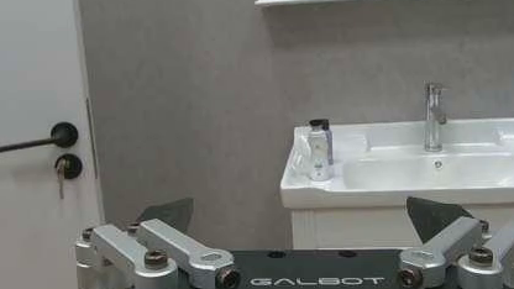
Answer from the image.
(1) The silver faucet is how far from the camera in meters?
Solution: From the look of it, the silver faucet is 1.296 metres from the camera.
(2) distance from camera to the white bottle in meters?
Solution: The white bottle is at a depth of 1.106 metres.
